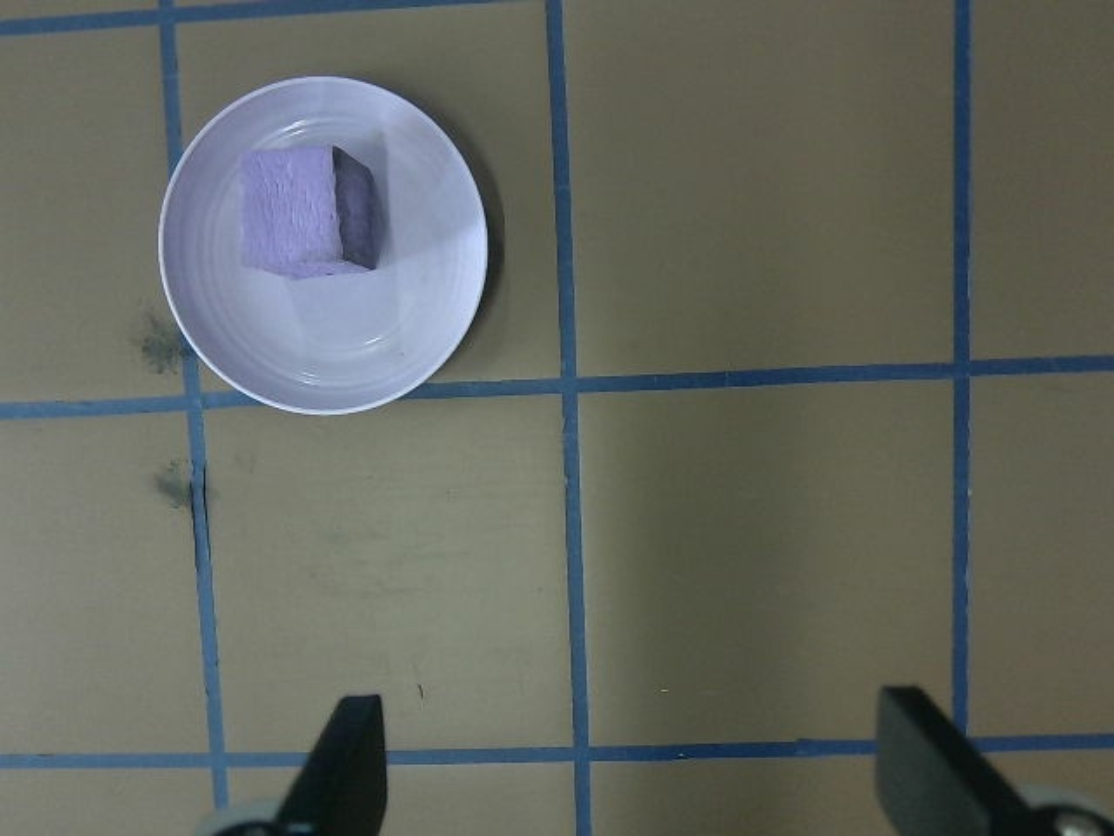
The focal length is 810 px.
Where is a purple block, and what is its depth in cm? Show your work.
Pixel: (307, 195)
Endpoints: (243, 213), (372, 211)
Size in the image = sqrt((372 - 243)^2 + (213 - 211)^2) = 129 px
True size ≈ 7.3 cm
Distance = focal length * true size / size in the image = 810 * 7.3 / 129 = 45.8 cm
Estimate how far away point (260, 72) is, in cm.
49.9
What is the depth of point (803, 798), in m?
0.519
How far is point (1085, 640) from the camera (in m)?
0.504
